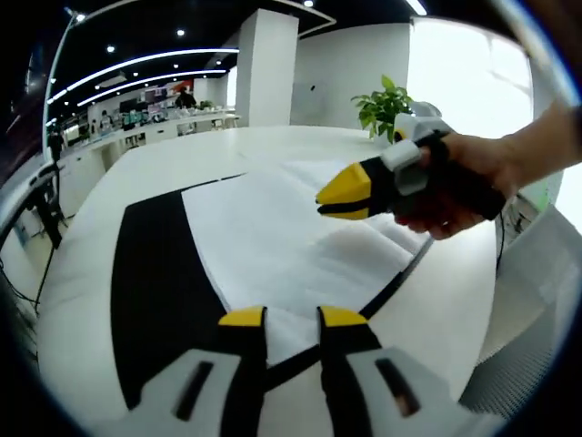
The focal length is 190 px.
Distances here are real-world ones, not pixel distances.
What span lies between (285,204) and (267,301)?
14.8 centimetres

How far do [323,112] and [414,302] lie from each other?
11.292 ft

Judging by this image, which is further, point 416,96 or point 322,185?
point 416,96

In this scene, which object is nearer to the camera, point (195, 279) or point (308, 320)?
point (308, 320)

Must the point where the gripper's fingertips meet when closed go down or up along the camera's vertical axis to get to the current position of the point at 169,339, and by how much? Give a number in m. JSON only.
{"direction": "down", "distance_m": 0.030}

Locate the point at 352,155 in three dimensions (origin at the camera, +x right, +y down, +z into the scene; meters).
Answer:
(0.190, -0.200, 0.564)

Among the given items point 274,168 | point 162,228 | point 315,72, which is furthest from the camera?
point 315,72

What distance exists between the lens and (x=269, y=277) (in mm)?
159

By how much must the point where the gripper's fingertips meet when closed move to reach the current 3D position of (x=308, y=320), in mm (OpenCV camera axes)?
(8, 17, 10)

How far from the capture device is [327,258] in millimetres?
180

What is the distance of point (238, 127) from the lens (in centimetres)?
275.6

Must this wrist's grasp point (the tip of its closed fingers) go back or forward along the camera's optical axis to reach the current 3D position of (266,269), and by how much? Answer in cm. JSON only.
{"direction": "forward", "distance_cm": 5.0}

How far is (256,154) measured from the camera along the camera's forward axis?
481mm

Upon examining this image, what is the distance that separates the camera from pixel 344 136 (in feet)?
3.037

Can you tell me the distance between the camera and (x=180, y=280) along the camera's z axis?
145mm

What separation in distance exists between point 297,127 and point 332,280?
3.610 ft

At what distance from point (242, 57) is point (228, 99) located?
4103 millimetres

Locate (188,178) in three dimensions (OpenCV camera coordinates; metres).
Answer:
(-0.204, -0.077, 0.331)

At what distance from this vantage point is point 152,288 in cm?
13.2

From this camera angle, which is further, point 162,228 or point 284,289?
point 162,228

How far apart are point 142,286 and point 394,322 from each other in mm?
226

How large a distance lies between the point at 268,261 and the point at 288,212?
86 mm

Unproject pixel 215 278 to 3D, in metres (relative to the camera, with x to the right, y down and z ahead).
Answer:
(-0.067, 0.052, 0.153)

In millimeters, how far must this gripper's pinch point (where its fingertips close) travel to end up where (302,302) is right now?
25

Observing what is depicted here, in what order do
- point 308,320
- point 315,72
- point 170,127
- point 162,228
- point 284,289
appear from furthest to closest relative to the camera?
1. point 315,72
2. point 170,127
3. point 162,228
4. point 284,289
5. point 308,320

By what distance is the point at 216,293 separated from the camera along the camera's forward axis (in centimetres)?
14.1

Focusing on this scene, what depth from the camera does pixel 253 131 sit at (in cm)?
83.1
